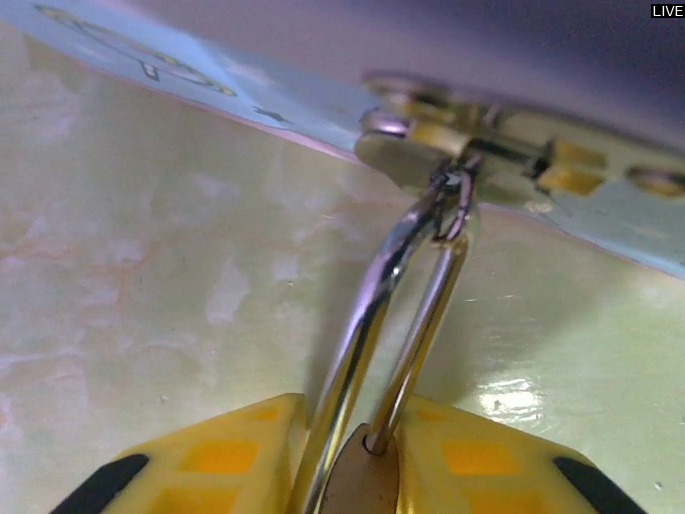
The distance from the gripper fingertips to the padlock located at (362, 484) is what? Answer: The gap from the gripper tips to the padlock located at (362, 484) is around 0.025 metres.
